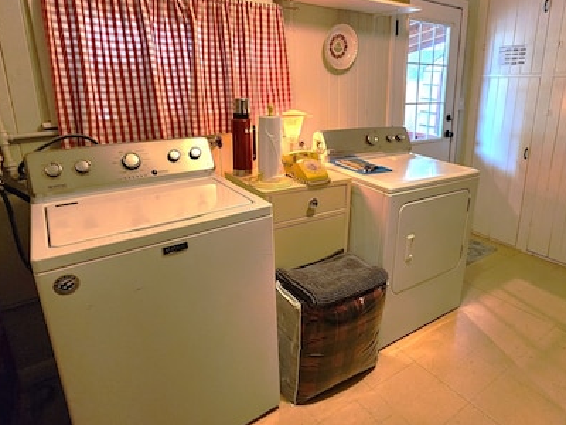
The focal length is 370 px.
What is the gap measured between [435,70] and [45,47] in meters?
2.68

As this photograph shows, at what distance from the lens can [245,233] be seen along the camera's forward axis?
134 cm

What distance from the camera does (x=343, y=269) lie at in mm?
1766

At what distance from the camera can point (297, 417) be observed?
173 cm

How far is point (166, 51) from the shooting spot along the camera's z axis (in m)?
1.77

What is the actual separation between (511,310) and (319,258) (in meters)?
1.44

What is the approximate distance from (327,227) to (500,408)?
115 centimetres

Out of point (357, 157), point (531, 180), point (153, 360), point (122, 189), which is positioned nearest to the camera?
point (153, 360)

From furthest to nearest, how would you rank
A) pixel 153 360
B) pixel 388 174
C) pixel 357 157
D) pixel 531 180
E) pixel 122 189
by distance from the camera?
pixel 531 180 → pixel 357 157 → pixel 388 174 → pixel 122 189 → pixel 153 360

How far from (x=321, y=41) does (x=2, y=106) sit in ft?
5.45

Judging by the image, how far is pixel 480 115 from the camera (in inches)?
122

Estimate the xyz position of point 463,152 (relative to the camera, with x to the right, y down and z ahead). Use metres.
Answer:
(1.76, -0.59, 3.35)

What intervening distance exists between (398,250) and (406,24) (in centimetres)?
179

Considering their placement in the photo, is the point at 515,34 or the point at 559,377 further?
the point at 515,34

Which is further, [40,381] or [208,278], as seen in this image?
[40,381]

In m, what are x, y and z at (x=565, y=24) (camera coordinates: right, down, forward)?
(2.10, -1.40, 2.38)

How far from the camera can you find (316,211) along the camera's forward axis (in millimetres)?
1805

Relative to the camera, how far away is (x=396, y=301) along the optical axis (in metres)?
1.99

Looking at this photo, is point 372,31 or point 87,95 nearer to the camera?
point 87,95

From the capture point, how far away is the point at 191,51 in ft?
5.99

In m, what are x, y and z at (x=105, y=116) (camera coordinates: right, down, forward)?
(-0.79, -0.44, 1.72)

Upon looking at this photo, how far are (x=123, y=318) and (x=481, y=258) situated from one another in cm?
279

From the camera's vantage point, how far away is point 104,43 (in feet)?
5.40
